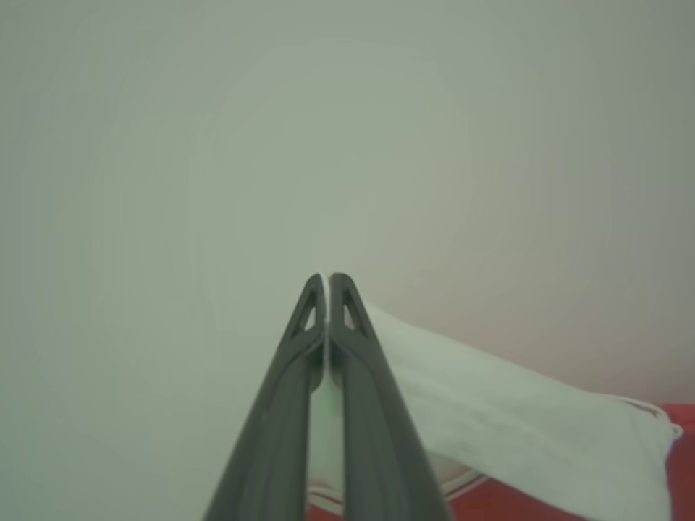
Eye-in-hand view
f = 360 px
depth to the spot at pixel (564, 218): 273 millimeters.
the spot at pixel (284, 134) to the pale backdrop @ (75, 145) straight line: 155 millimeters.
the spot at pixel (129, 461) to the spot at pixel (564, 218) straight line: 395 millimeters.
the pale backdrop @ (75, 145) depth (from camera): 243 millimeters.
